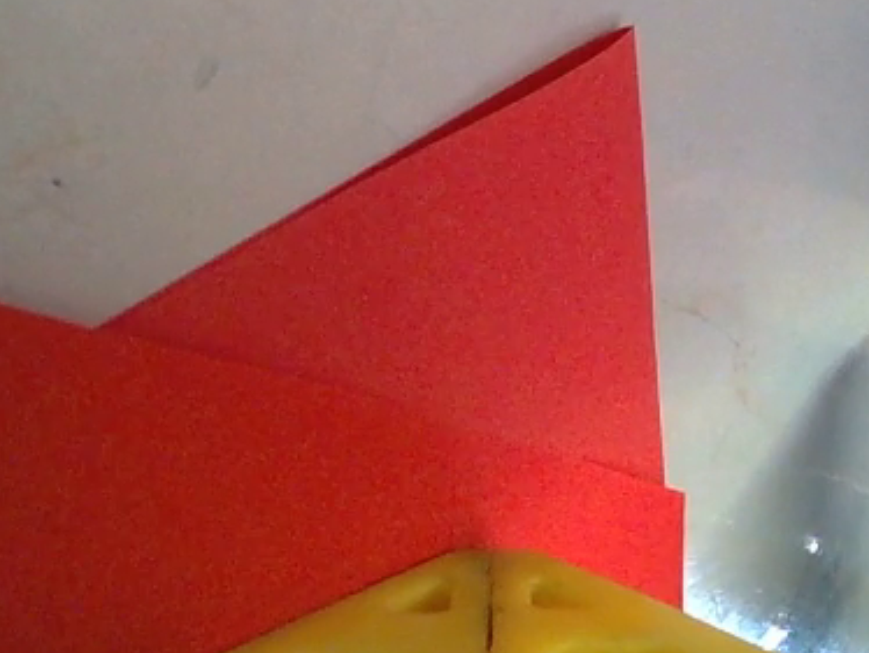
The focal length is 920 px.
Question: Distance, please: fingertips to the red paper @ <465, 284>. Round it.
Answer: I estimate 0.04 m.

